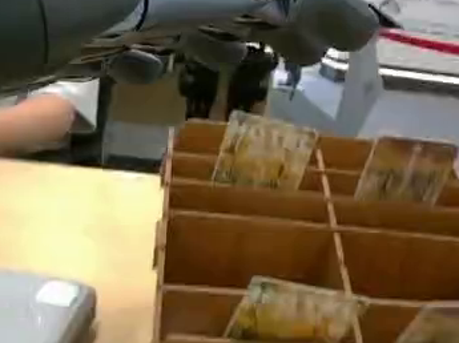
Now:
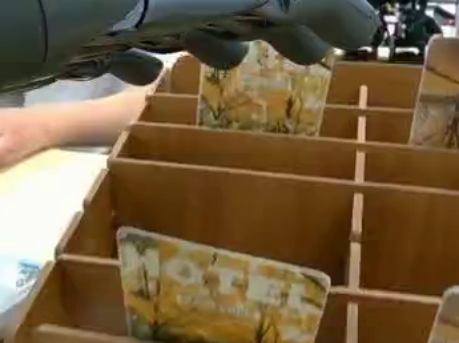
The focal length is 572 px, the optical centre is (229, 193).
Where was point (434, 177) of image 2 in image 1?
[372, 219]
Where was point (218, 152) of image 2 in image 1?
[234, 202]
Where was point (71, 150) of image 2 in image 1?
out of view
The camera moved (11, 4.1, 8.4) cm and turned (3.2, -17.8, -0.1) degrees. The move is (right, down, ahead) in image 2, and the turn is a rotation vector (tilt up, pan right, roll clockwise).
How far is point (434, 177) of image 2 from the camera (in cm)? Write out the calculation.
Match in image 1: (372, 219)
Lens distortion: small
Without the rotation = (372, 219) rotated by (-3.2, 17.8, 0.1) degrees = (585, 258)
Shift in x = 585 − 434 = 151 px
Pixels from centre = 585 − 229 = 356 px
Depth = (focal length × move right − pixels from centre × move ahead) / shift = (572 × 11 − 356 × 8.4) / 151 = (6292 − 2990.4) / 151 = 3301.6 / 151 = 21.9 cm
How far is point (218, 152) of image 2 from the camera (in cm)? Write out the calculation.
Match in image 1: (234, 202)
Lens distortion: small
Without the rotation = (234, 202) rotated by (-3.2, 17.8, 0.1) degrees = (418, 236)
Shift in x = 418 − 218 = 200 px
Pixels from centre = 418 − 229 = 189 px
Depth = (focal length × move right − pixels from centre × move ahead) / shift = (572 × 11 − 189 × 8.4) / 200 = (6292 − 1587.6) / 200 = 4704.4 / 200 = 23.5 cm
